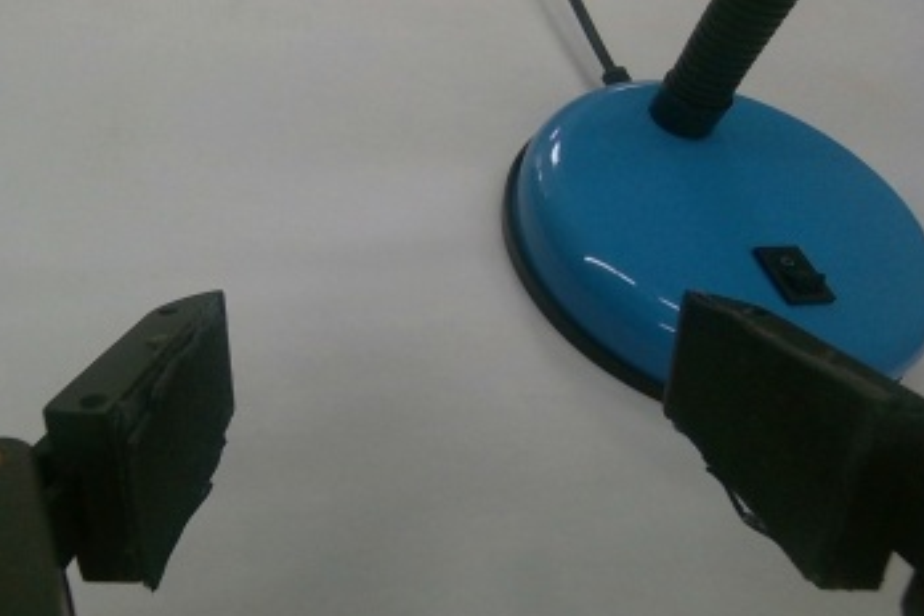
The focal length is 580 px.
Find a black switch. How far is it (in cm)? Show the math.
Pixel: (797, 282)
Endpoints: (775, 248), (817, 303)
Size in pixels = sqrt((817 - 775)**2 + (303 - 248)**2) = 69 px
True size ~ 2.0 cm
Distance = focal length * true size / size in pixels = 580 * 2.0 / 69 = 16.8 cm
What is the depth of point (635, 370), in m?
0.168
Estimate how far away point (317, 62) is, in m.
0.248
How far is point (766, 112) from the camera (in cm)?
21.7
